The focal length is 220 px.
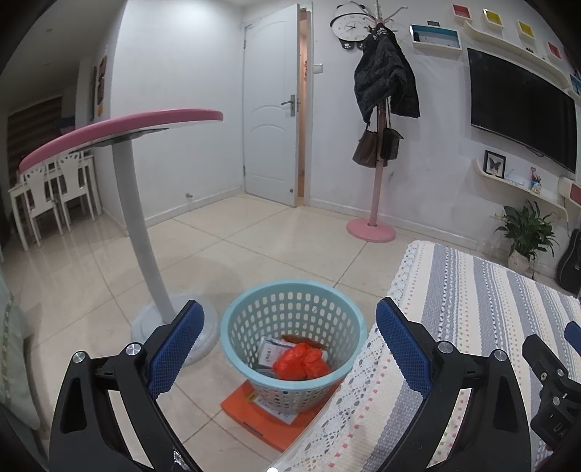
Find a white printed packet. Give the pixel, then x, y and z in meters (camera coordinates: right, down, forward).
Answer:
(269, 354), at (-0.048, 0.247, 0.436)

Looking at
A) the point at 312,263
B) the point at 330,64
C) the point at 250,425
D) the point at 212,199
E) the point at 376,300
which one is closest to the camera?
the point at 250,425

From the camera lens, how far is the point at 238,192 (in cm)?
239.5

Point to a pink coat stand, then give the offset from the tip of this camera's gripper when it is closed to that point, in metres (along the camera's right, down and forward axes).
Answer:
(376, 194), offset (0.590, -0.353, 1.318)

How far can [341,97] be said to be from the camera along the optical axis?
4.897ft

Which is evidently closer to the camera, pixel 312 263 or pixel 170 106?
pixel 312 263

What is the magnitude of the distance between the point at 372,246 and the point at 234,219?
3.531ft

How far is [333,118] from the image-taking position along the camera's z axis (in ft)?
5.27

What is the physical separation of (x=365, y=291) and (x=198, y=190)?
175.9 centimetres

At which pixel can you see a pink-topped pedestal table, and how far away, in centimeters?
(138,203), 51.1 centimeters

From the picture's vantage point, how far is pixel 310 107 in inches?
65.80

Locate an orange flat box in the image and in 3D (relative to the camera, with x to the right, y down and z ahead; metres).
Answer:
[254, 410], at (-0.091, 0.424, 0.431)

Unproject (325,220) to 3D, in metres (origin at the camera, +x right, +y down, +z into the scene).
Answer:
(0.271, -0.153, 1.742)

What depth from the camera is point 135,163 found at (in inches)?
55.32

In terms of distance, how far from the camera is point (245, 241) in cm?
142.1

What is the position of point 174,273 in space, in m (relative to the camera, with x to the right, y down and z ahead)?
(-0.633, 0.181, 1.081)

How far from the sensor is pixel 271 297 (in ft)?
1.66

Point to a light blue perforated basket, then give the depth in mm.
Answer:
(291, 309), 529 mm

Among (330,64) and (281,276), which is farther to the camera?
(330,64)

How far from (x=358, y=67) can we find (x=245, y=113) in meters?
1.37

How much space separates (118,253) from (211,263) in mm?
774

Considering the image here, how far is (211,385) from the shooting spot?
0.56m
